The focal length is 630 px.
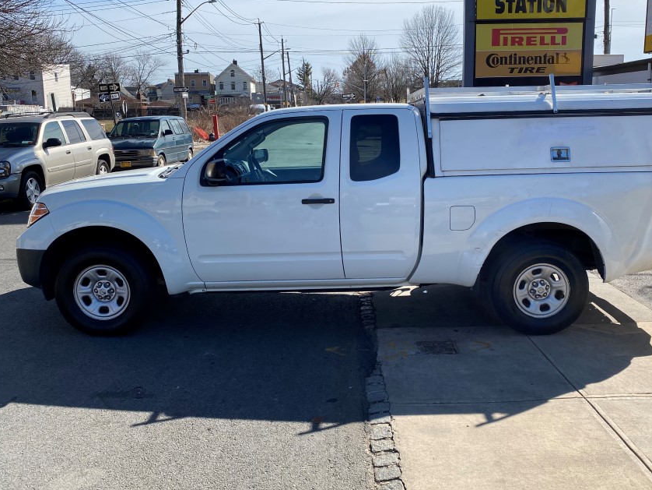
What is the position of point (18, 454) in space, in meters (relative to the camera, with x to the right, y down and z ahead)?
(-1.81, 1.23, 3.83)

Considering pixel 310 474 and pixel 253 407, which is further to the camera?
pixel 253 407

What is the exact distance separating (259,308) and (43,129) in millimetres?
9321

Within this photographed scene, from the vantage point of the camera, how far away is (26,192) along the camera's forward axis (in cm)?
1278

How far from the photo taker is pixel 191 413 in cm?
428

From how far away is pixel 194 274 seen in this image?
549cm

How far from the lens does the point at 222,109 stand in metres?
65.2

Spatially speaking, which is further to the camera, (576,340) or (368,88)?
(368,88)

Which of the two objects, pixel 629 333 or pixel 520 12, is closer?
pixel 629 333

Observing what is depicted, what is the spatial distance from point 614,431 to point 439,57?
173 ft

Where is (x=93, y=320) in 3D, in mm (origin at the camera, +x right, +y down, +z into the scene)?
(-2036, 660, 5650)

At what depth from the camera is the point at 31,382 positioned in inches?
191

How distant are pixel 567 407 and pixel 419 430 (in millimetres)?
1037

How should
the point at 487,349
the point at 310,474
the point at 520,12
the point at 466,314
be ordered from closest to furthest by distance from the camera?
1. the point at 310,474
2. the point at 487,349
3. the point at 466,314
4. the point at 520,12

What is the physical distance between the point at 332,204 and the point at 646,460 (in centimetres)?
291

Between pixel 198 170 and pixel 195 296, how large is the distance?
1.96 metres

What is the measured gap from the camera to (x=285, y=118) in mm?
5403

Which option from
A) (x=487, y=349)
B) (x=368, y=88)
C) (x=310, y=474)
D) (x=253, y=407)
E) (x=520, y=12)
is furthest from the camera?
(x=368, y=88)

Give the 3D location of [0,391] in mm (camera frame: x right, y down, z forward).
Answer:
(-2354, 1057, 4699)

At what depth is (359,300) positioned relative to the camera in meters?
6.65

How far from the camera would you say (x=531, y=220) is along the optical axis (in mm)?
5127

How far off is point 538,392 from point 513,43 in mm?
6431

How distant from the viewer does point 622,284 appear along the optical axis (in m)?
7.09
